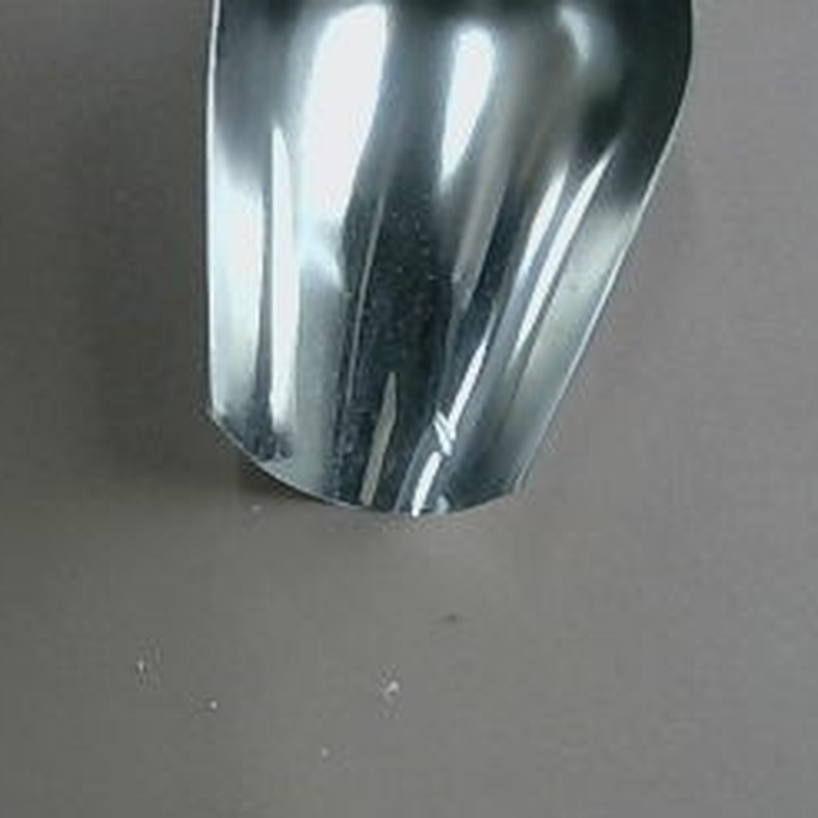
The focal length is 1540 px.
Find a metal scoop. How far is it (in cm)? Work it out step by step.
Location: (453, 11)
Endpoints: (214, 84), (683, 84)
Size in the image = 683 − 214 = 469 px
Real size ≈ 9.6 cm
Depth = focal length × real size ÷ size in the image = 1540 × 9.6 ÷ 469 = 31.5 cm
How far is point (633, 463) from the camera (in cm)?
34.5
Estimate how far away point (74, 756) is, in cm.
34.7
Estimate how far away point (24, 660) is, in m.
0.348
